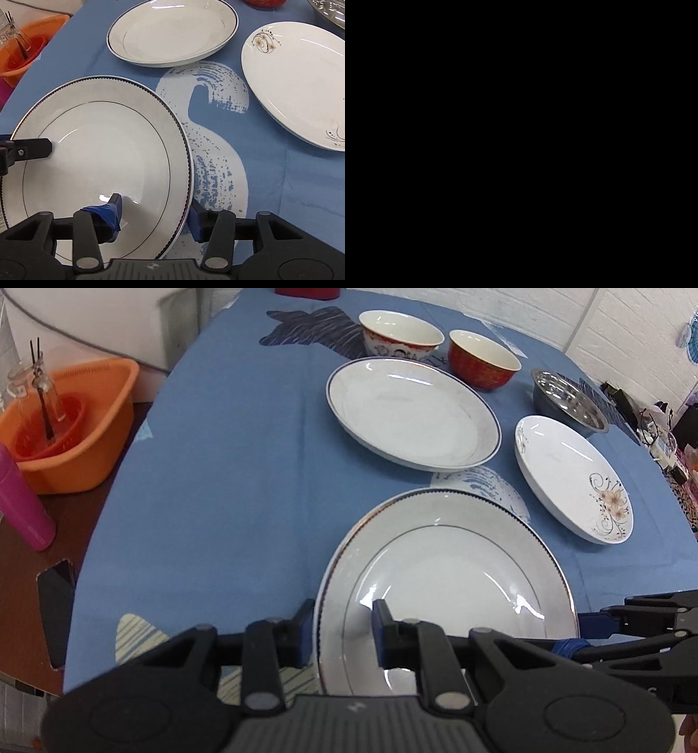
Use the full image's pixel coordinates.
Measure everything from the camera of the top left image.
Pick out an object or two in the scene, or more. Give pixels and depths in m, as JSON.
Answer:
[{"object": "flowered plate", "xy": [310, 83], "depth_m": 0.209}]

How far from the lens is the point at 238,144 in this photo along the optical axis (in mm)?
195

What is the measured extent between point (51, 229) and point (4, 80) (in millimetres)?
642

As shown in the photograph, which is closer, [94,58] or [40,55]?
[94,58]

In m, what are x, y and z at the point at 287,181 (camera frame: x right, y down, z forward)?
(0.101, 0.035, 0.170)

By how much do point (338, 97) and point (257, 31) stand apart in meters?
0.12

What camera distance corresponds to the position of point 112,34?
276 millimetres

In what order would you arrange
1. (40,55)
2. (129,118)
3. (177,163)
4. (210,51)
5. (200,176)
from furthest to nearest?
(40,55) → (210,51) → (200,176) → (129,118) → (177,163)

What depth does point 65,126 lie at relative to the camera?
6.80 inches

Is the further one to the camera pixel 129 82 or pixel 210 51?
pixel 210 51

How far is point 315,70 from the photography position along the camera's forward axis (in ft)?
0.70

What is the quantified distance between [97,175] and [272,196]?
144 mm

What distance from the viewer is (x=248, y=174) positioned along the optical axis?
0.18 meters

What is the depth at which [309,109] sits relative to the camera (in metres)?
0.19

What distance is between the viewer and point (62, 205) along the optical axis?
150 mm

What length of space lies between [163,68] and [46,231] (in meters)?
0.23

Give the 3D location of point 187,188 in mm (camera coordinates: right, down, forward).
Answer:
(9, 29, 127)

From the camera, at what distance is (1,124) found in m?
0.28
